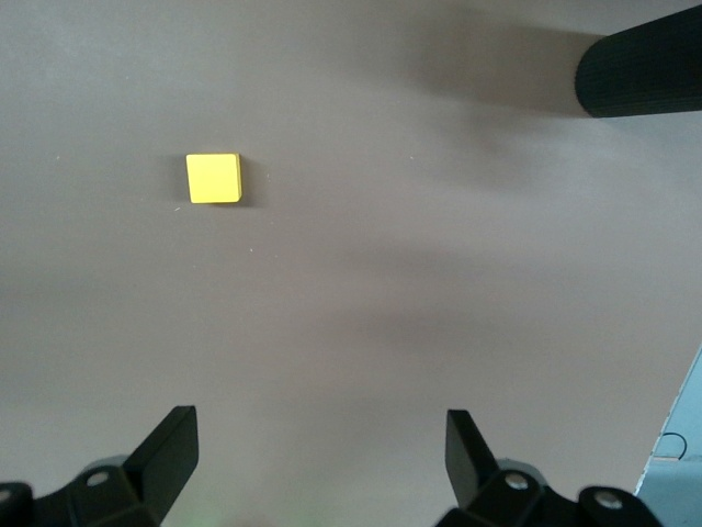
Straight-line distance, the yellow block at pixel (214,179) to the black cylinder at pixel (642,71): 0.439 m.
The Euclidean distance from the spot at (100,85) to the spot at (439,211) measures 0.406 m.
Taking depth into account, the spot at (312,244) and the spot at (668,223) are 0.509 m apart.
